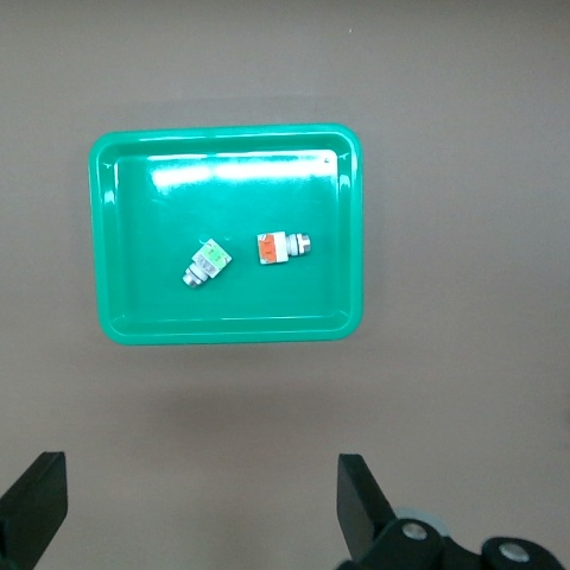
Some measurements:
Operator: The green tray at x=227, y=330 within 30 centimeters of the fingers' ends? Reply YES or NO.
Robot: NO
